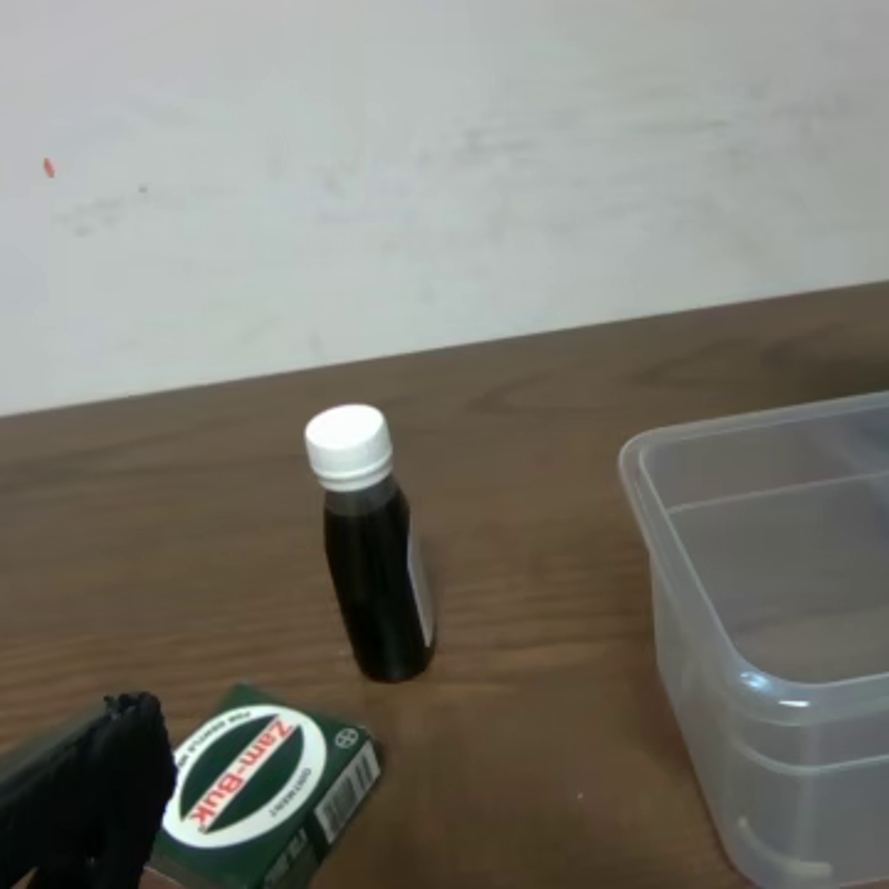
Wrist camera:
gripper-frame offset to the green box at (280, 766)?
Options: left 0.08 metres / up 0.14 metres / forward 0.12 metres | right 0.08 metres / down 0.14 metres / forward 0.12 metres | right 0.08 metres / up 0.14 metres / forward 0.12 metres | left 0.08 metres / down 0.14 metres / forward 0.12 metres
left 0.08 metres / down 0.14 metres / forward 0.12 metres
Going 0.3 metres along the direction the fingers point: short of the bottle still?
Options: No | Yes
No
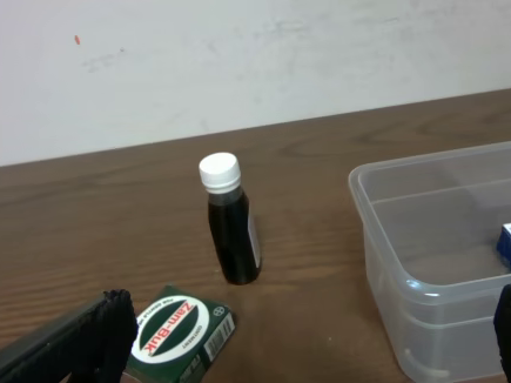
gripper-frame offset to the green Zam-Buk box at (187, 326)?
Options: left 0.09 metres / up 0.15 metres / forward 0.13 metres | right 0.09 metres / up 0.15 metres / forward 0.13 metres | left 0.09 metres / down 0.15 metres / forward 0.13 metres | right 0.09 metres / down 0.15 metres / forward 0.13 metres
left 0.09 metres / down 0.15 metres / forward 0.13 metres
